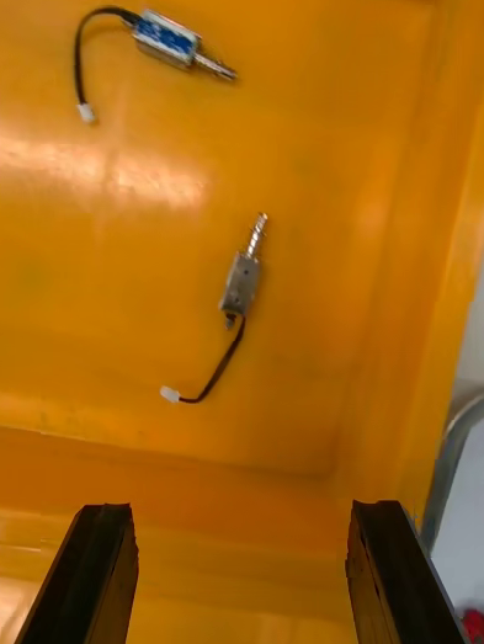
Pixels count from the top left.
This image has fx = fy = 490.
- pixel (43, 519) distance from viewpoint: 20.2 cm
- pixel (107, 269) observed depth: 25.3 cm
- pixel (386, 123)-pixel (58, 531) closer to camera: Pixel (58, 531)
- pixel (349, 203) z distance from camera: 25.7 cm
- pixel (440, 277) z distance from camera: 20.0 cm
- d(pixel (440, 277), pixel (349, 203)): 7.7 cm
